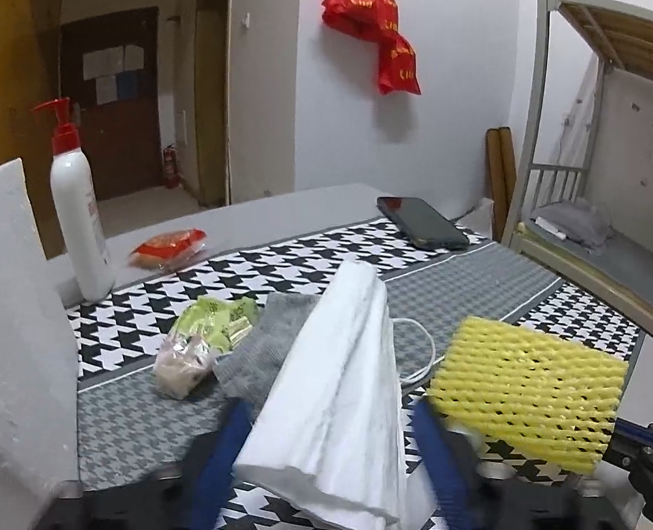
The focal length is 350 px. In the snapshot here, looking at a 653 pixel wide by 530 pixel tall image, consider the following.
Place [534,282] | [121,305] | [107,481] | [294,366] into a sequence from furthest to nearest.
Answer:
[534,282] → [121,305] → [107,481] → [294,366]

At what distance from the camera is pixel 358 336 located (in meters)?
0.129

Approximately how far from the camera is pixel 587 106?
1516 millimetres

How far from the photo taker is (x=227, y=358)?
180mm

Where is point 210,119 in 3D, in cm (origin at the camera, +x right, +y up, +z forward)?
(-90.0, 117.1, 246.5)

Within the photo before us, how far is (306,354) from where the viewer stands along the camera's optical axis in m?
0.114

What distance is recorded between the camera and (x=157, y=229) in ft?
1.430

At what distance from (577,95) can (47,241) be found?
3.438 metres

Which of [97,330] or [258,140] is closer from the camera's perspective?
[97,330]

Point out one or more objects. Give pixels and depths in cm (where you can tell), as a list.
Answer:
- folded white foam sheet (338, 389): 10.5 cm
- green snack bag (209, 320): 22.0 cm
- pump bottle (79, 214): 25.0 cm
- white cable (417, 349)
- bunk bed (609, 236): 137.5 cm
- phone (423, 222): 44.7 cm

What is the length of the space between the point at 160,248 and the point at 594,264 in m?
1.391

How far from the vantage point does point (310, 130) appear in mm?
1337

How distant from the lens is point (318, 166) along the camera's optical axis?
1.431 meters

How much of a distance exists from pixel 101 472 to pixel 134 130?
3.808 metres

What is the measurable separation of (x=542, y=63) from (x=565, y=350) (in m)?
1.313

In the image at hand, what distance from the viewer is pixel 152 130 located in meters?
3.170

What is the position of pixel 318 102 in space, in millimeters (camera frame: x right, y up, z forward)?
(-32, 665, 1299)

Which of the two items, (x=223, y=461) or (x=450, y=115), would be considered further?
(x=450, y=115)
